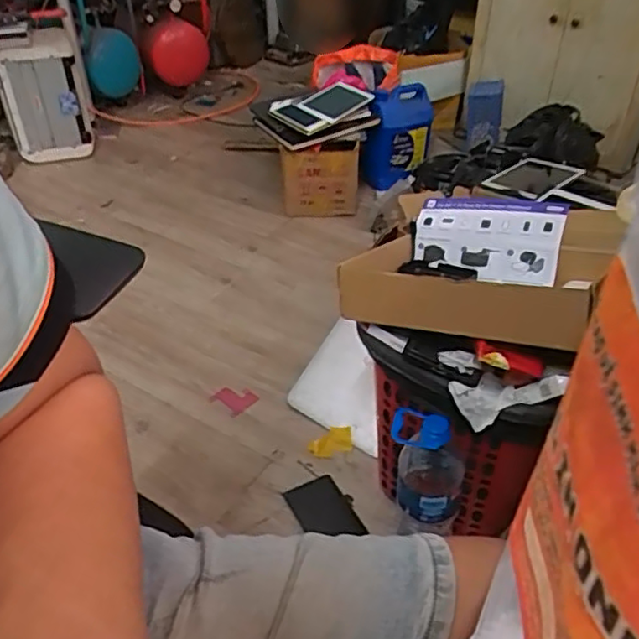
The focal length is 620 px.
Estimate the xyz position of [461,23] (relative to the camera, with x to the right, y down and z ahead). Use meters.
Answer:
(0.530, -1.102, 2.319)

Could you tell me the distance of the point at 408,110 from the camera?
1765 millimetres

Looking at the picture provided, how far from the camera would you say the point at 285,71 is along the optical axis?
2.66 meters

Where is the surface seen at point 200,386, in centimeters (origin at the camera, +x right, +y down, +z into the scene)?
(-24.4, 13.6, 127.1)

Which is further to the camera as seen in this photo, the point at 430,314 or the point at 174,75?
the point at 174,75

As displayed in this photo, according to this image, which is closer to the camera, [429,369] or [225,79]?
[429,369]

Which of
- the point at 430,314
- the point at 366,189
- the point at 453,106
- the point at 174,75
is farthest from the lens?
the point at 174,75

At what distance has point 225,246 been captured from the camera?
1.66 m

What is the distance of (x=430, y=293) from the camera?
0.71 metres

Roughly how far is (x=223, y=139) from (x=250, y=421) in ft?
4.24

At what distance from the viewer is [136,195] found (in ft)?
6.07

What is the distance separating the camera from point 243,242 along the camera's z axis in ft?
5.45

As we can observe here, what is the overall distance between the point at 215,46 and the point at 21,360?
263.4 cm

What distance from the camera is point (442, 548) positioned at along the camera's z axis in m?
0.43

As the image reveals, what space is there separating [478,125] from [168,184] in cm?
100.7

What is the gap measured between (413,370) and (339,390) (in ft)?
1.40

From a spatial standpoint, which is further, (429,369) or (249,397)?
(249,397)

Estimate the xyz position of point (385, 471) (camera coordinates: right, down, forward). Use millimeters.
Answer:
(106, 245, 1000)

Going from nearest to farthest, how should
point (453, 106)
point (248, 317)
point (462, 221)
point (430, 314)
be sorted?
1. point (430, 314)
2. point (462, 221)
3. point (248, 317)
4. point (453, 106)

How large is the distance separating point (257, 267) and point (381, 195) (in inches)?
17.42

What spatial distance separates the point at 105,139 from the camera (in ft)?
7.04

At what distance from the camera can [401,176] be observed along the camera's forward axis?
183.5 cm

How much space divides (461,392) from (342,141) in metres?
1.09
